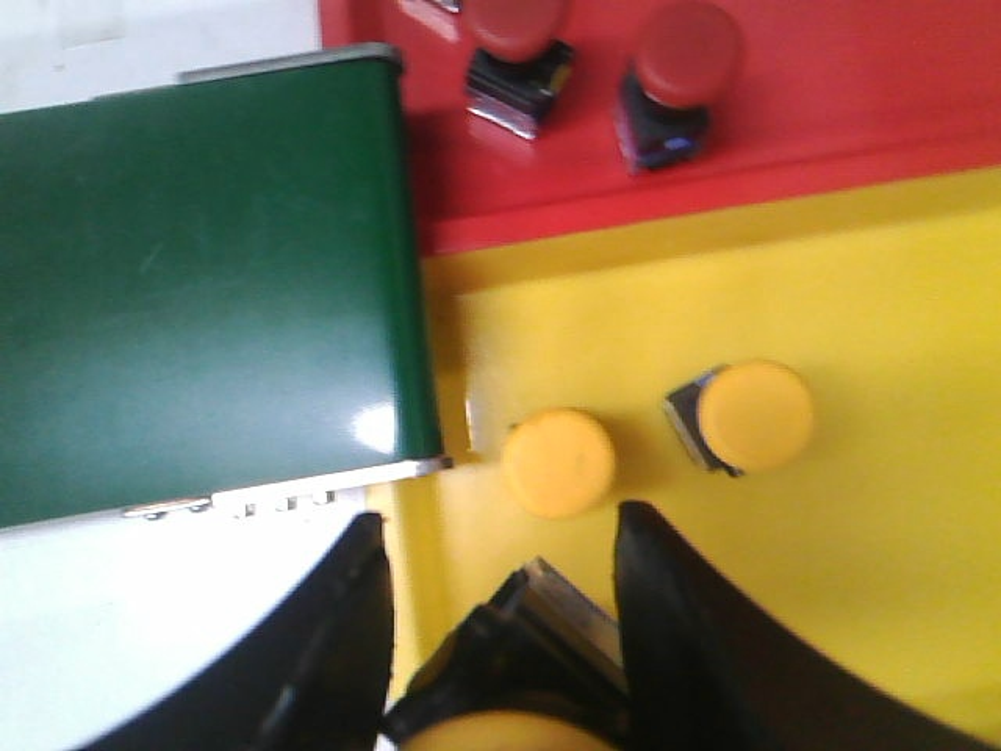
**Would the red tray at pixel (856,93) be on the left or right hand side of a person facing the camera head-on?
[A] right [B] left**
B

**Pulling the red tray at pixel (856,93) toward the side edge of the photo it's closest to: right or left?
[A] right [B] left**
A

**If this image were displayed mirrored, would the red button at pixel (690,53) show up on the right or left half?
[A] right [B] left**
B

